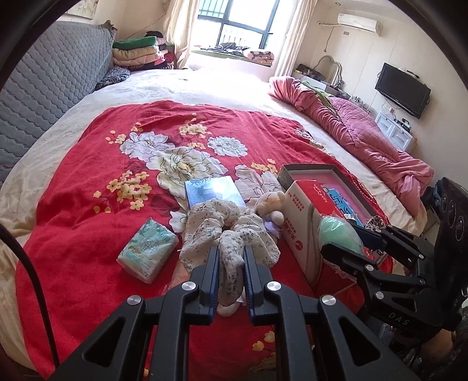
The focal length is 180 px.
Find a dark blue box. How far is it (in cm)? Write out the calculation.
Pixel: (213, 190)
Opposite edges: (185, 195), (238, 191)
Span in the image = √((238 - 185)² + (195 - 191)²) = 53 px
Physical span ≈ 7.5 cm
Distance = focal length × physical span / span in the image = 180 × 7.5 / 53 = 25.5 cm
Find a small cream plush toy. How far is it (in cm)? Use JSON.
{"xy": [270, 205], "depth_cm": 27.1}
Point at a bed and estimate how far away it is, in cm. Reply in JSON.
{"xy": [222, 85], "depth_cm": 101.5}
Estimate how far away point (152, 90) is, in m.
0.719
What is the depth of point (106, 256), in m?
0.199
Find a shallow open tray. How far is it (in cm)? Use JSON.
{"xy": [304, 170], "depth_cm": 44.0}
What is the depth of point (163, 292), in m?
0.188
